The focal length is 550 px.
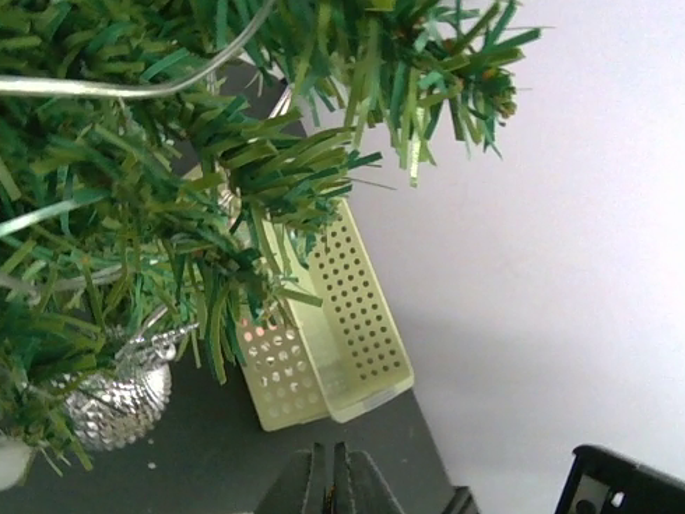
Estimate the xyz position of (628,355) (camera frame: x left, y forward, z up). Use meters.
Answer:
(-0.392, 0.752, -0.136)

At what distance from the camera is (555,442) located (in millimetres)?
791

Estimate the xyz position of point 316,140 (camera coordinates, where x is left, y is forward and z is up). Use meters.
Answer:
(0.005, 0.103, 0.021)

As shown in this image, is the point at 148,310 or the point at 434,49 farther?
the point at 148,310

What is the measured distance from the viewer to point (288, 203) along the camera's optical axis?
105 mm

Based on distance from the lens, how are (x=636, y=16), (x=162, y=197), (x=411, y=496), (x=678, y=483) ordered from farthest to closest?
1. (x=636, y=16)
2. (x=411, y=496)
3. (x=678, y=483)
4. (x=162, y=197)

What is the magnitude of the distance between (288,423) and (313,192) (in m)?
0.42

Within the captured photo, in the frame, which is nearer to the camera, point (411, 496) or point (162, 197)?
point (162, 197)

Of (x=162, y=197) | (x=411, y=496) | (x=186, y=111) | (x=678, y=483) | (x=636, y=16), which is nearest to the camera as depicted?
(x=162, y=197)

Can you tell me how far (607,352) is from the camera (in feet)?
2.50

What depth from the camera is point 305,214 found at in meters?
0.10

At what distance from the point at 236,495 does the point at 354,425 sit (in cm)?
22.6

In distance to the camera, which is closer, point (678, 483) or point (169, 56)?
point (169, 56)

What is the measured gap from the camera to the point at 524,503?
808 mm

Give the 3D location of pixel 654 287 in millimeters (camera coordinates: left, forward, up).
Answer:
(-418, 739, -41)

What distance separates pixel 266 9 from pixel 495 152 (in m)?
0.80

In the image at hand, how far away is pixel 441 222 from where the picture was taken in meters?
0.87

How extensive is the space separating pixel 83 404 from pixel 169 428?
0.848 ft

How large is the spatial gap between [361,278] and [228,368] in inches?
9.02

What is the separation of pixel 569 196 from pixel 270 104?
0.46 meters

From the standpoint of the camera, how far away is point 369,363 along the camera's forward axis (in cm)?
66.6

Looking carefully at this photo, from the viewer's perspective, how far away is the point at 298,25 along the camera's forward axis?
4.16 inches

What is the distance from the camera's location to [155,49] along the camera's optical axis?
112mm
